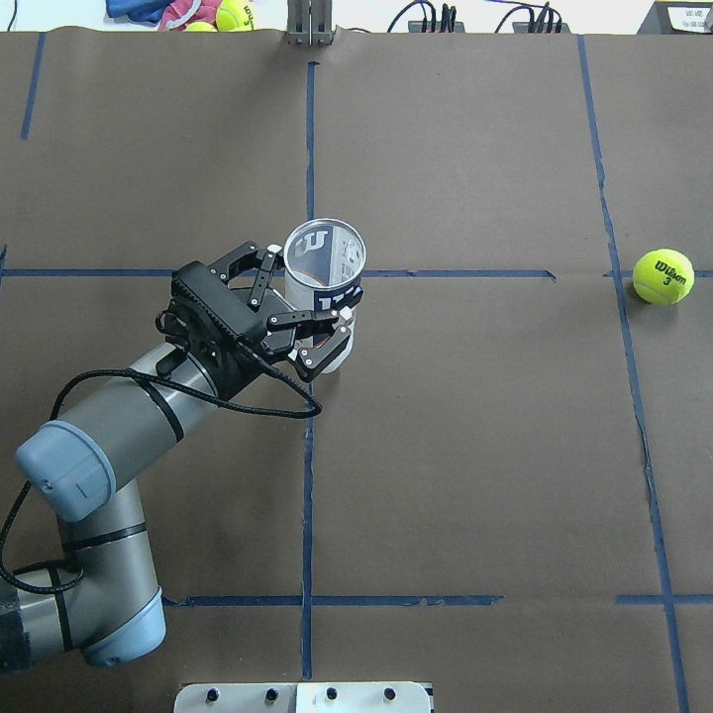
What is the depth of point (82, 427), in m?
0.524
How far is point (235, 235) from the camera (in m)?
0.918
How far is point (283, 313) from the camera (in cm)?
62.6
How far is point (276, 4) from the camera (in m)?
1.200
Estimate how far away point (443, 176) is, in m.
0.948
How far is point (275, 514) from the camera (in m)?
0.789
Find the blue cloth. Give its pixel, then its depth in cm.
(151, 11), 117.3 cm
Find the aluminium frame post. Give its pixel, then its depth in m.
(309, 22), 0.991 m
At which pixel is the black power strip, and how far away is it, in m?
(418, 18), 1.149 m
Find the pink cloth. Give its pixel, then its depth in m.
(173, 12), 1.166 m
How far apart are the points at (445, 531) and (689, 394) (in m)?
0.347
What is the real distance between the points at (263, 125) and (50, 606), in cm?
68.3
